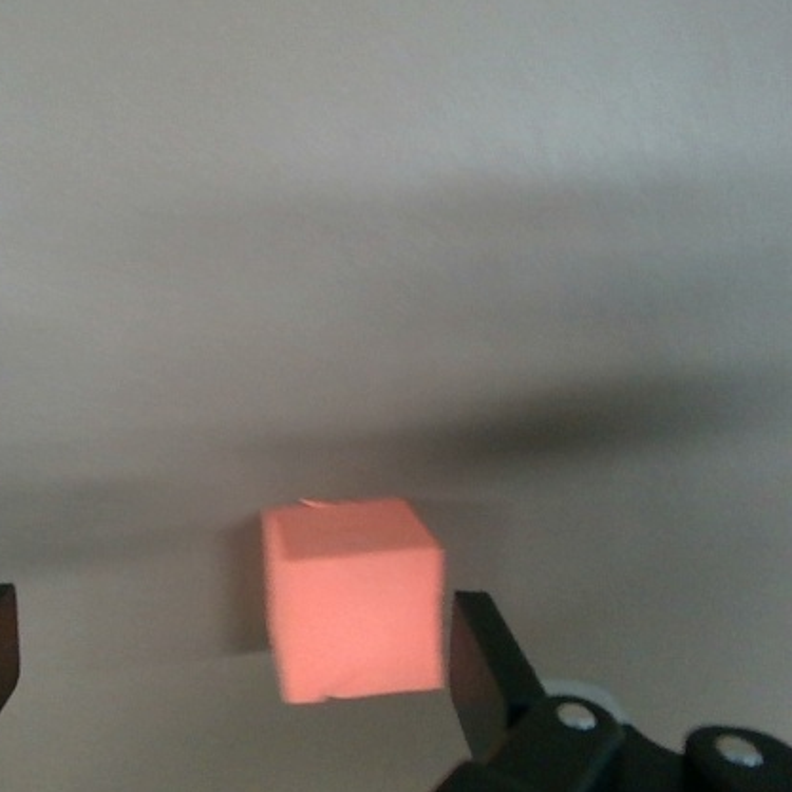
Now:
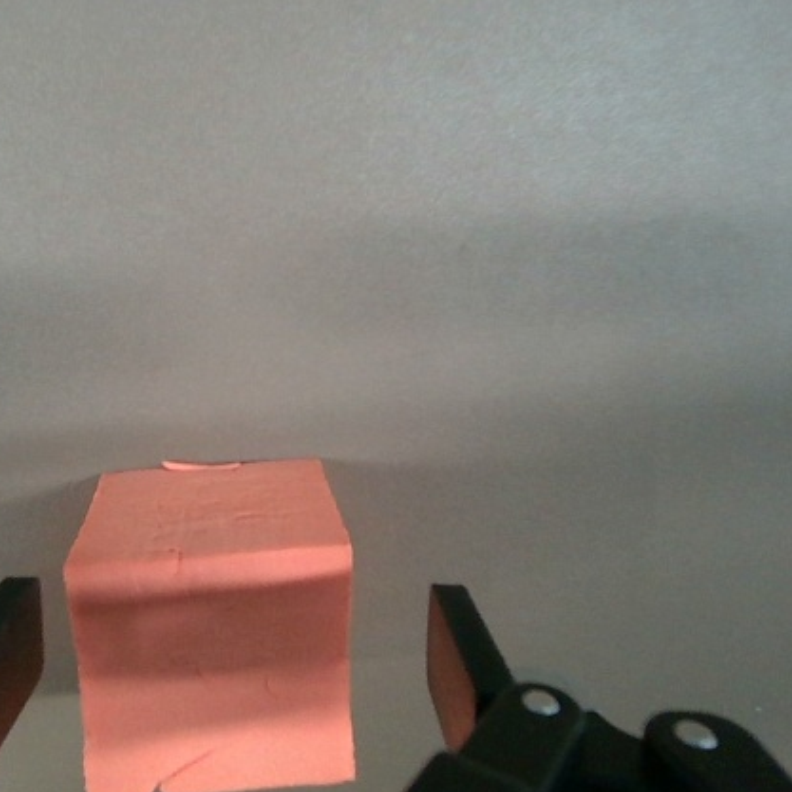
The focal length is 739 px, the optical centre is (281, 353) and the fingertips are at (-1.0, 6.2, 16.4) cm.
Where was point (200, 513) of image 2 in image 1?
[336, 530]
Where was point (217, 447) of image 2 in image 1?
[333, 490]
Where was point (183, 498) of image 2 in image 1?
[322, 521]
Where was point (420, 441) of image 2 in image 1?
[470, 485]
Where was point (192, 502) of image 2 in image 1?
[328, 524]
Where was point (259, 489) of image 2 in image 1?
[368, 516]
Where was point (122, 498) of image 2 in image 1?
[283, 522]
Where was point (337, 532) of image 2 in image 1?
[429, 541]
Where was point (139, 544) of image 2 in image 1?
[305, 547]
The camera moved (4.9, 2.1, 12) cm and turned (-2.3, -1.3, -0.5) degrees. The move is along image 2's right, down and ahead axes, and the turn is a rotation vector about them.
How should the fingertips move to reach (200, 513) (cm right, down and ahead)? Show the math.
In image 1: (336, 530)
Lens distortion: small
With the camera's turn undone = (336, 530) rotated by (2.3, 1.3, 0.5) degrees = (351, 500)
Parallax in x = 351 - 200 = 151 px
Pixels from centre = 351 - 281 = 70 px
Depth = (focal length * move right - pixels from centre * move ahead) / parallax = (739 * 4.9 - 70 * 12) / 151 = (3621.1 - 840) / 151 = 2781.1 / 151 = 18.4 cm
Right of the camera = (x - centre x) * depth / focal length = (200 - 281) * 18.4 / 739 = -2.0 cm
Down from the camera = (y - centre y) * depth / focal length = (513 - 353) * 18.4 / 739 = 4.0 cm
Offset = (right, down, depth) - fingertips = (-2.0, 4.0, 18.4) - (-1.0, 6.2, 16.4) = (-1.0, -2.2, 2.0) cm
Between the fingers? no
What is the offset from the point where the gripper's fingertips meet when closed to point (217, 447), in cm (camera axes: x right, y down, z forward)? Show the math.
In image 1: (333, 490)
Lens distortion: small
With the camera's turn undone = (333, 490) rotated by (2.3, 1.3, 0.5) degrees = (348, 460)
Parallax in x = 348 - 217 = 131 px
Pixels from centre = 348 - 281 = 67 px
Depth = (focal length * move right - pixels from centre * move ahead) / parallax = (739 * 4.9 - 67 * 12) / 131 = (3621.1 - 804) / 131 = 2817.1 / 131 = 21.5 cm
Right of the camera = (x - centre x) * depth / focal length = (217 - 281) * 21.5 / 739 = -1.9 cm
Down from the camera = (y - centre y) * depth / focal length = (447 - 353) * 21.5 / 739 = 2.7 cm
Offset = (right, down, depth) - fingertips = (-1.9, 2.7, 21.5) - (-1.0, 6.2, 16.4) = (-0.9, -3.5, 5.1) cm
Between the fingers? no
